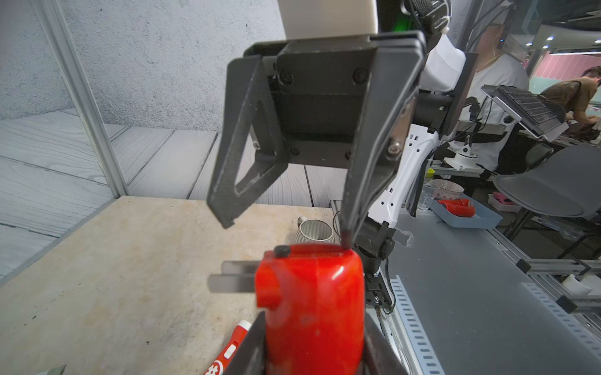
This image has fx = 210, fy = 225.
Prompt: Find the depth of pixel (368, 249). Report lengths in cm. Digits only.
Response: 44.5

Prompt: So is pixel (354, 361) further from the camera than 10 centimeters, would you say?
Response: No

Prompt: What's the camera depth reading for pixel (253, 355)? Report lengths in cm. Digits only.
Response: 6.8

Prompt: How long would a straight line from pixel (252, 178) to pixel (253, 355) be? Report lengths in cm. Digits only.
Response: 7.6

